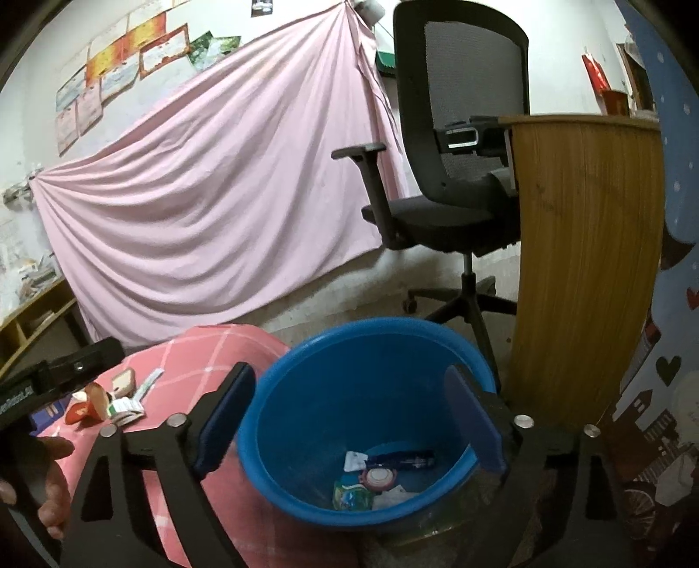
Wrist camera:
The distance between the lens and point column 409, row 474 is 13.6 inches.
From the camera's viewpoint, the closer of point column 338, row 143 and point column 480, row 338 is point column 480, row 338.
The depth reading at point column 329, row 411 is 14.5 inches.
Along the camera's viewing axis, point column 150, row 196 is 32.1 inches out.
